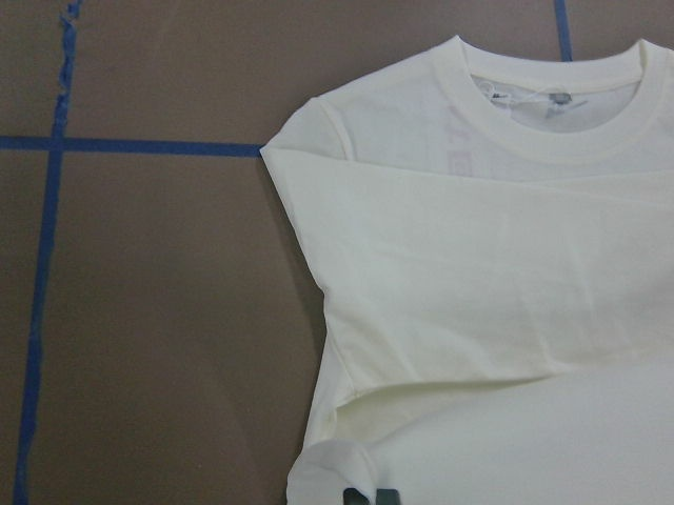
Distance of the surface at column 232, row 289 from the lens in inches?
around 14 inches
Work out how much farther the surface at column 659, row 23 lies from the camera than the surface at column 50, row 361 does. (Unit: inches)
around 4 inches
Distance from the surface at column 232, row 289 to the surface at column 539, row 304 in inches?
around 9 inches
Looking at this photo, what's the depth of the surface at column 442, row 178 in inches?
around 15 inches
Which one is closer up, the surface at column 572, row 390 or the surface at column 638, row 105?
the surface at column 572, row 390
